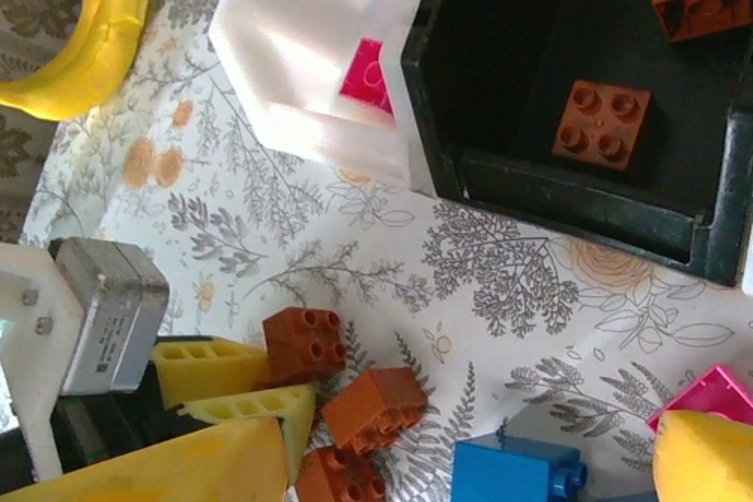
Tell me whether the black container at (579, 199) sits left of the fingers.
no

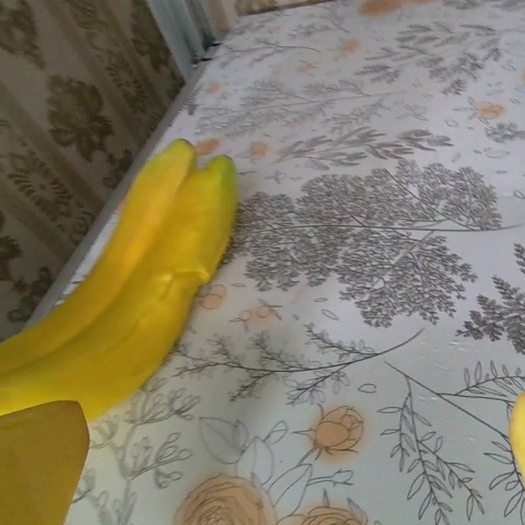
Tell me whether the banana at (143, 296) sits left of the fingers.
yes

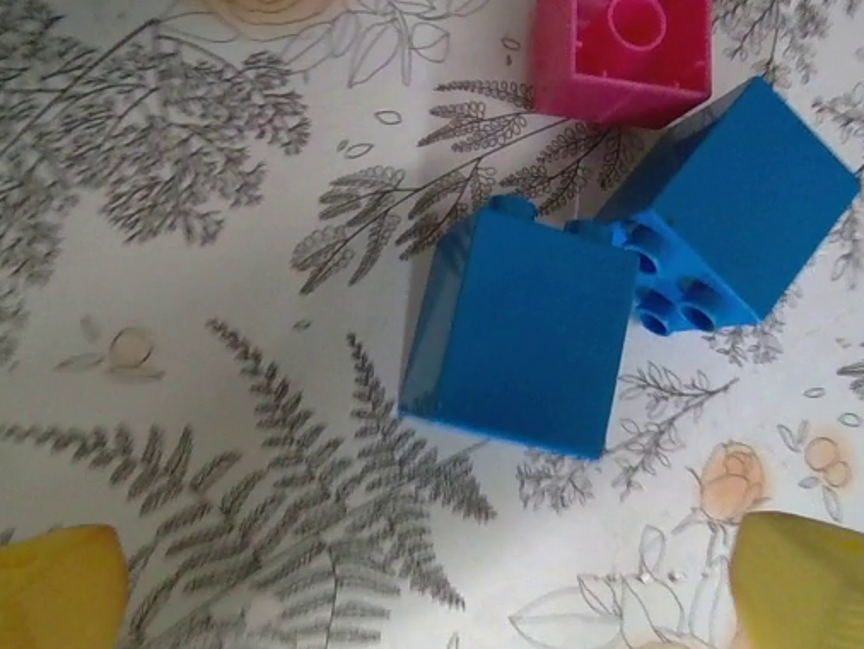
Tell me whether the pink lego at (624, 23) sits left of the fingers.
no

